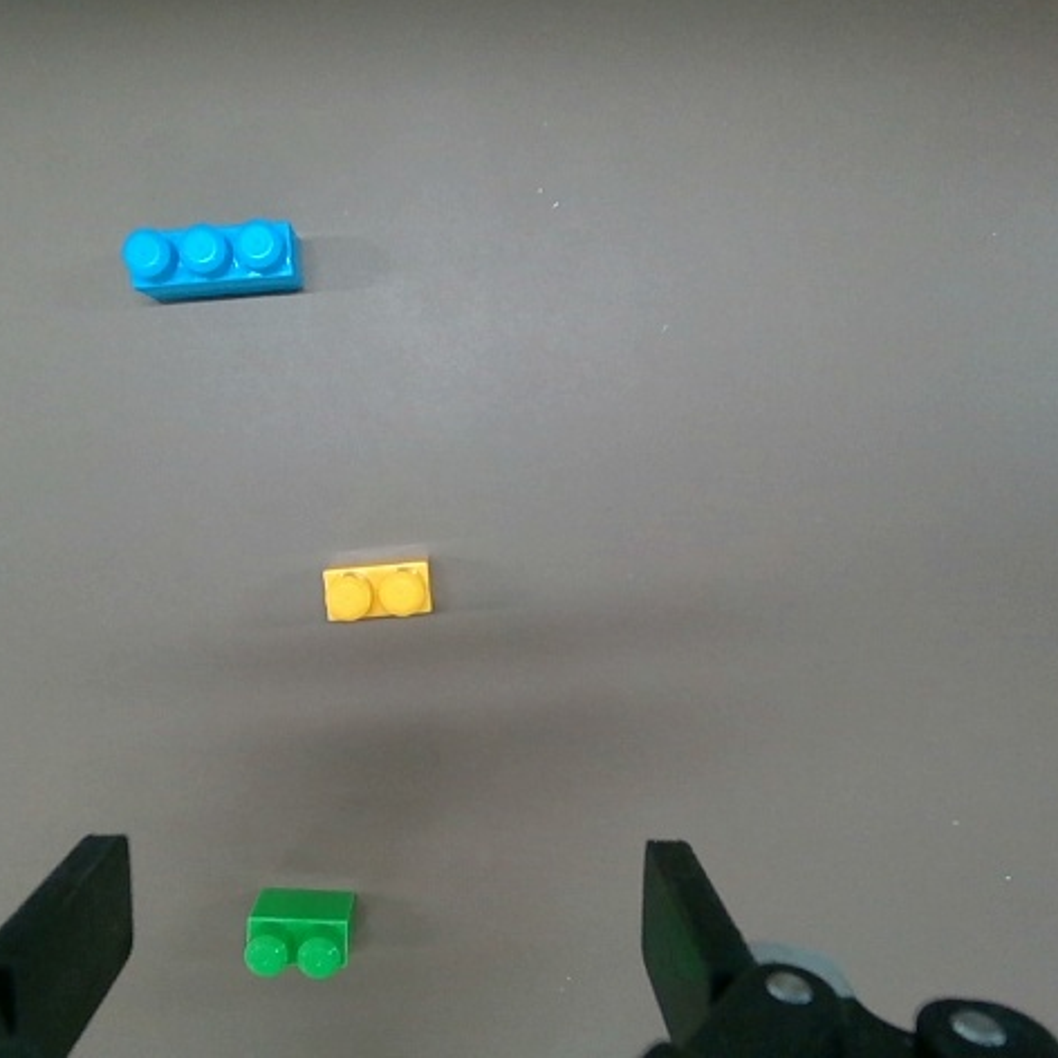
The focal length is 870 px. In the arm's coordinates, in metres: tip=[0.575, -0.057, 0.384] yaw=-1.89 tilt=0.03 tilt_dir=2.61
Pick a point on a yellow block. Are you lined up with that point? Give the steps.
Yellow block: pixel (362, 592)
Going straight down, the gripper lands at: (434, 556)
Gap right in the image ≈ -0.042 m
Gap up in the image ≈ -0.014 m
Image right, in the arm's axes = (cos(yaw), sin(yaw)) = (cos(-1.89), sin(-1.89)) = (-0.314, -0.949)
Image up, in the arm's axes = (-sin(yaw), cos(yaw)) = (0.949, -0.314)
Move = gap right × image right + gap up × image up = -0.042 × (-0.314, -0.949) + (-0.014) × (0.949, -0.314) = (0.000, 0.044) m
Goal = tip + move = (0.575, -0.057) + (0.000, 0.044) = (0.575, -0.013) m
Distance to move = √(0.000² + 0.044²) = 0.044 m
Lined up (within 0.02 m)? 0.044 ≥ 0.02, so no
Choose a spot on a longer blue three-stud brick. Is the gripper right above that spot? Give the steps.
Longer blue three-stud brick: pixel (202, 261)
Going straight down, the gripper lands at: (434, 556)
Gap right in the image ≈ -0.127 m
Gap up in the image ≈ 0.177 m
Image right, in the arm's axes = (cos(yaw), sin(yaw)) = (cos(-1.89), sin(-1.89)) = (-0.314, -0.949)
Image up, in the arm's axes = (-sin(yaw), cos(yaw)) = (0.949, -0.314)
Move = gap right × image right + gap up × image up = -0.127 × (-0.314, -0.949) + 0.177 × (0.949, -0.314) = (0.208, 0.065) m
Goal = tip + move = (0.575, -0.057) + (0.208, 0.065) = (0.783, 0.008) m
Distance to move = √(0.208² + 0.065²) = 0.218 m
Lined up (within 0.02 m)? 0.218 ≥ 0.02, so no
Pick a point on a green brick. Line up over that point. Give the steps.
Green brick: pixel (297, 924)
Going straight down, the gripper lands at: (434, 556)
Gap right in the image ≈ -0.088 m
Gap up in the image ≈ -0.223 m
Image right, in the arm's axes = (cos(yaw), sin(yaw)) = (cos(-1.89), sin(-1.89)) = (-0.314, -0.949)
Image up, in the arm's axes = (-sin(yaw), cos(yaw)) = (0.949, -0.314)
Move = gap right × image right + gap up × image up = -0.088 × (-0.314, -0.949) + (-0.223) × (0.949, -0.314) = (-0.184, 0.154) m
Goal = tip + move = (0.575, -0.057) + (-0.184, 0.154) = (0.391, 0.097) m
Distance to move = √((-0.184)² + 0.154²) = 0.240 m
Lined up already (within 0.02 m)? 0.240 ≥ 0.02, so no
